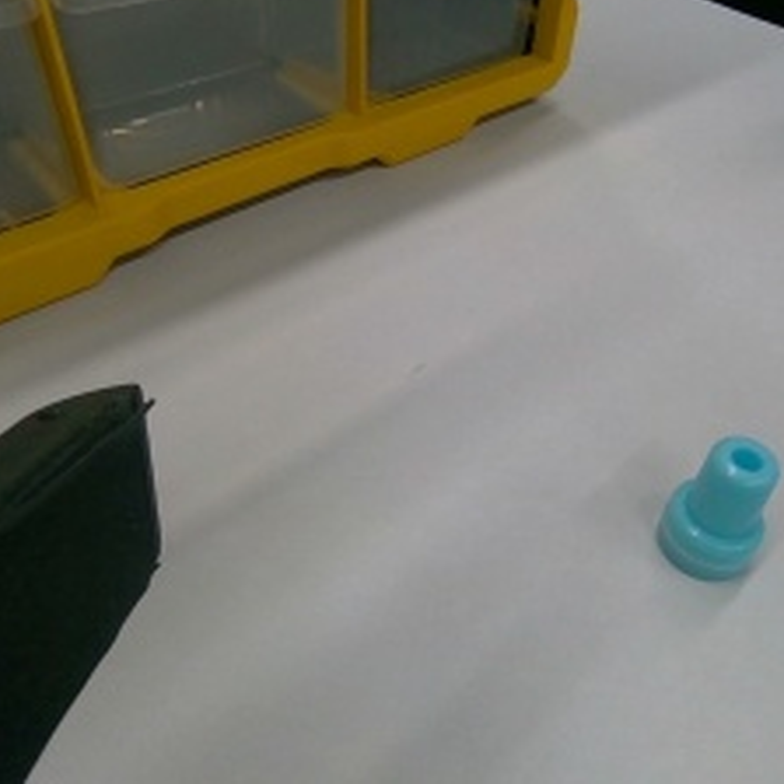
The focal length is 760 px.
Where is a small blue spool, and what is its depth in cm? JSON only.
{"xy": [712, 530], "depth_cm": 20.0}
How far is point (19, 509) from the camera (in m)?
0.067
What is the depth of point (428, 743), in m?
0.171
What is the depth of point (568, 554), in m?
0.210
